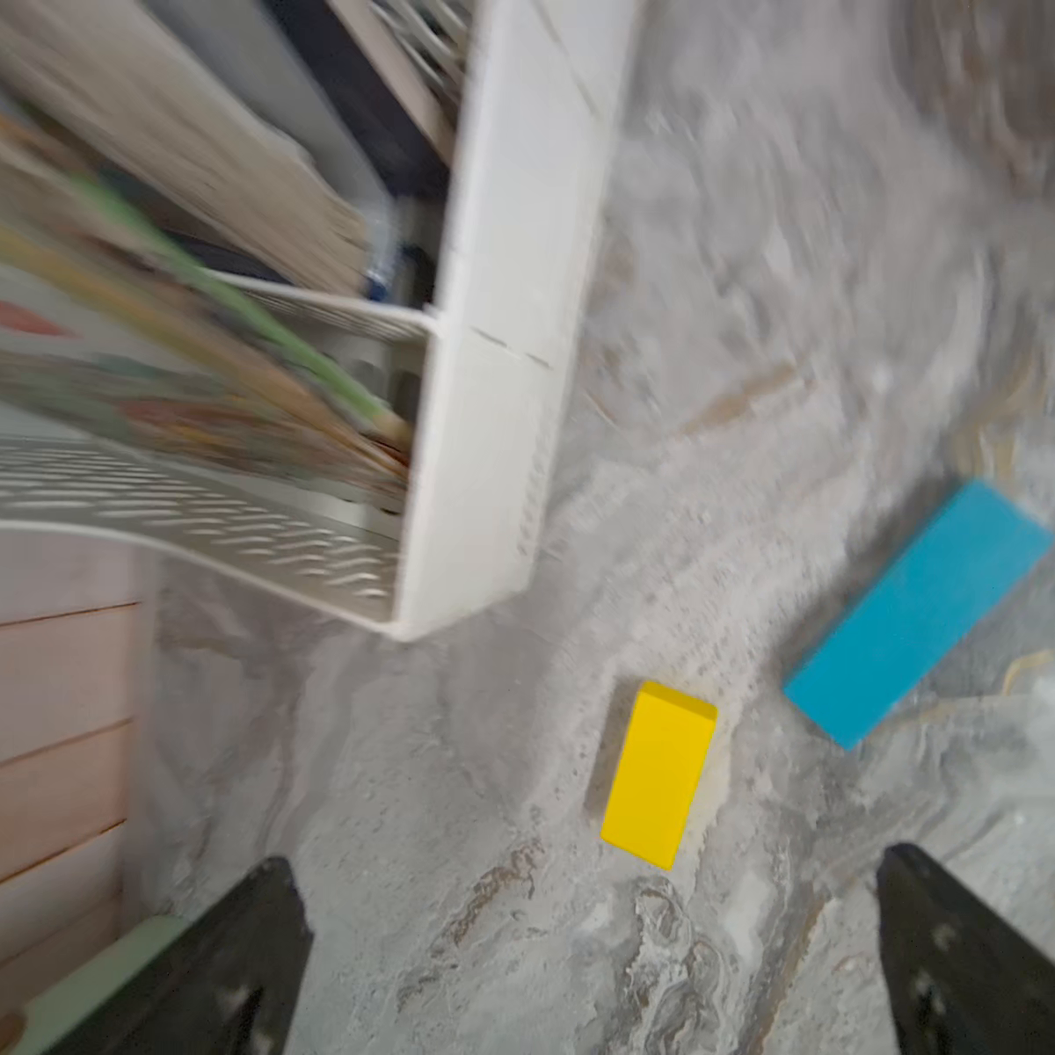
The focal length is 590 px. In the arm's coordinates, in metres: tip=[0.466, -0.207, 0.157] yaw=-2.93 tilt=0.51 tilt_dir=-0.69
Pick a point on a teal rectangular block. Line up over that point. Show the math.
Teal rectangular block: pixel (977, 547)
Going straight down, the gripper lands at: (711, 650)
Gap right in the picture ≈ 0.085 m
Gap up in the picture ≈ 0.041 m
Picture right, in the arm's axes = (cos(yaw), sin(yaw)) = (cos(-2.93), sin(-2.93)) = (-0.978, -0.210)
Picture up, in the arm's axes = (-sin(yaw), cos(yaw)) = (0.210, -0.978)
Move = gap right × picture right + gap up × picture up = 0.085 × (-0.978, -0.210) + 0.041 × (0.210, -0.978) = (-0.075, -0.058) m
Target = tip + move = (0.466, -0.207) + (-0.075, -0.058) = (0.391, -0.265) m
Length of the move = √((-0.075)² + (-0.058)²) = 0.095 m
Lined up to begin with (within 0.02 m)? 0.095 ≥ 0.02, so no
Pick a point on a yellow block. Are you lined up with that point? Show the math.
Yellow block: pixel (672, 723)
Going straight down, the gripper lands at: (711, 650)
Gap right in the picture ≈ -0.012 m
Gap up in the picture ≈ -0.022 m
Picture right, in the arm's axes = (cos(yaw), sin(yaw)) = (cos(-2.93), sin(-2.93)) = (-0.978, -0.210)
Picture up, in the arm's axes = (-sin(yaw), cos(yaw)) = (0.210, -0.978)
Move = gap right × picture right + gap up × picture up = -0.012 × (-0.978, -0.210) + (-0.022) × (0.210, -0.978) = (0.007, 0.024) m
Target = tip + move = (0.466, -0.207) + (0.007, 0.024) = (0.473, -0.183) m
Length of the move = √(0.007² + 0.024²) = 0.025 m
Lined up (within 0.02 m)? 0.025 ≥ 0.02, so no
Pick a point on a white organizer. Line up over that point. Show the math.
White organizer: pixel (455, 569)
Going straight down, the gripper lands at: (711, 650)
Gap right in the picture ≈ -0.068 m
Gap up in the picture ≈ 0.036 m
Picture right, in the arm's axes = (cos(yaw), sin(yaw)) = (cos(-2.93), sin(-2.93)) = (-0.978, -0.210)
Picture up, in the arm's axes = (-sin(yaw), cos(yaw)) = (0.210, -0.978)
Move = gap right × picture right + gap up × picture up = -0.068 × (-0.978, -0.210) + 0.036 × (0.210, -0.978) = (0.074, -0.021) m
Target = tip + move = (0.466, -0.207) + (0.074, -0.021) = (0.540, -0.228) m
Length of the move = √(0.074² + (-0.021)²) = 0.077 m
Lined up to begin with (within 0.02 m)? 0.077 ≥ 0.02, so no
